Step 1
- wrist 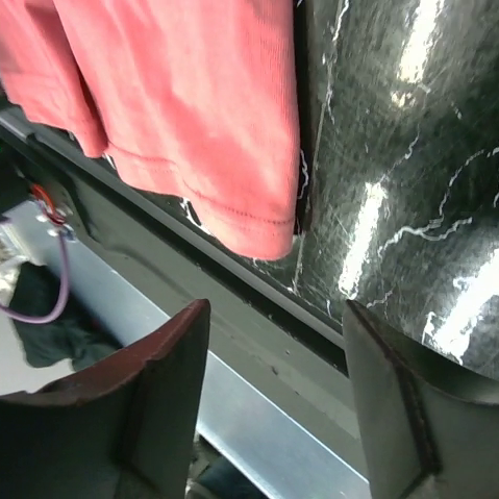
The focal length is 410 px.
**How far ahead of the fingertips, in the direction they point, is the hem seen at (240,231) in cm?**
Still 4.0 cm.

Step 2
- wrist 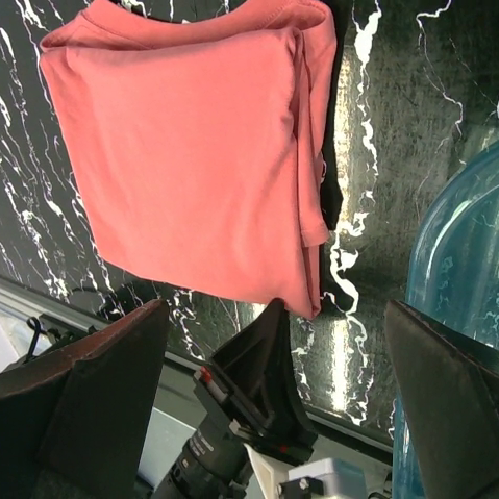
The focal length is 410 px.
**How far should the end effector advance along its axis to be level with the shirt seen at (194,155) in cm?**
17.6 cm.

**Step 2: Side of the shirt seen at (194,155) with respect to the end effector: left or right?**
Looks like left.

